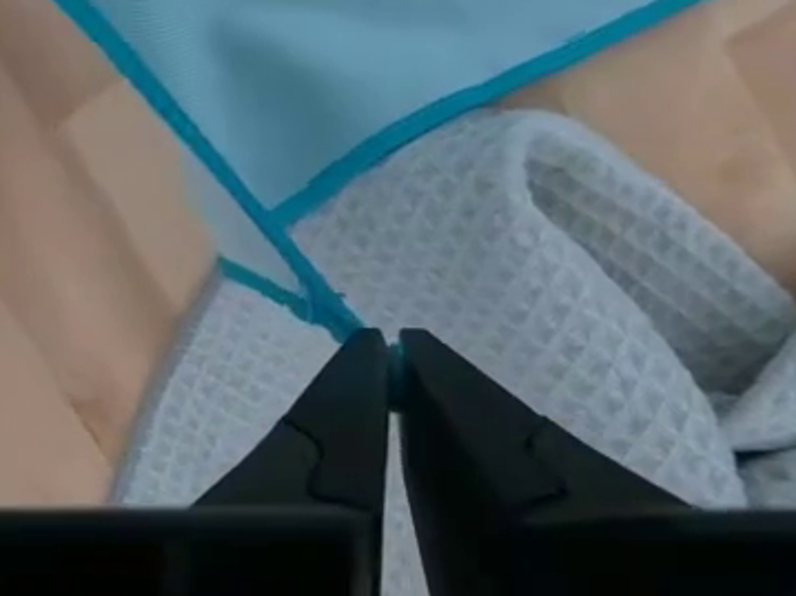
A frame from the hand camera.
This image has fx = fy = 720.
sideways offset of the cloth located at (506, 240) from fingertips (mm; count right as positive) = +33
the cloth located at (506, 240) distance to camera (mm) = 175
